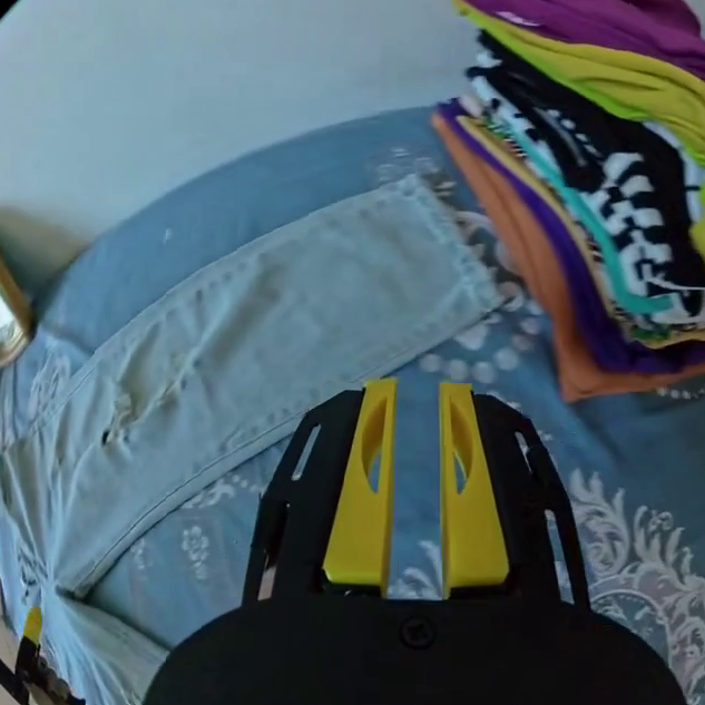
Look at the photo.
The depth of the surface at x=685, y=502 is 17.8 centimetres.
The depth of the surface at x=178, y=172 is 56.3 centimetres.
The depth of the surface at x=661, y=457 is 20.8 centimetres.
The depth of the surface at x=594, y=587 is 18.8 centimetres.
